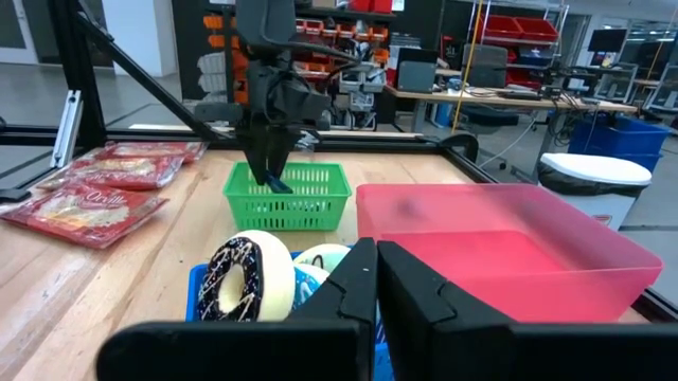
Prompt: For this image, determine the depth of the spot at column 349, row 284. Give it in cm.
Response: The depth is 7.2 centimeters.

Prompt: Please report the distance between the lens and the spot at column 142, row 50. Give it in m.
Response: 4.074 meters or so.

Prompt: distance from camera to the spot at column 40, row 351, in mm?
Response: Somewhere near 255 millimeters.

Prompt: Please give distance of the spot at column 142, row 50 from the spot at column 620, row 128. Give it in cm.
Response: About 501.4 centimeters, straight-line.

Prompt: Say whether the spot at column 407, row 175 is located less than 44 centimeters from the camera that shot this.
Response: no

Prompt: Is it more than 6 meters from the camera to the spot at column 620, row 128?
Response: no

